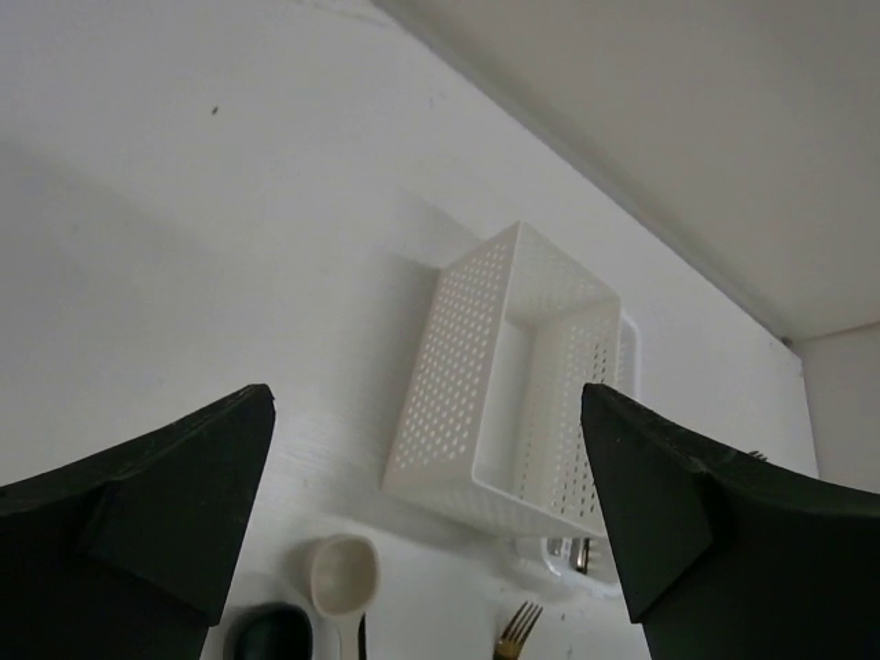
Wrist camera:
the box located at (510, 385) left/right from fingers: 6.5 centimetres right
the box located at (510, 385) along-axis offset from the fingertips: 18.4 centimetres
